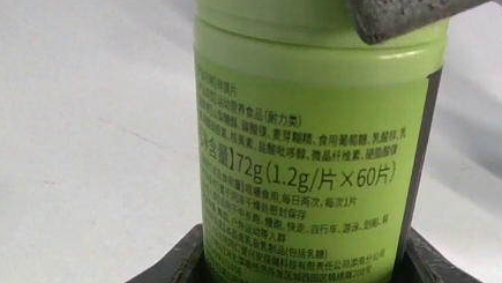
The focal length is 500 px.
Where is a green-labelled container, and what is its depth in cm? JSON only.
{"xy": [316, 101], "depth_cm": 8.3}
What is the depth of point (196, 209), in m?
0.368
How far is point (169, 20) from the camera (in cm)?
45.8
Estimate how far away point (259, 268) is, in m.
0.102
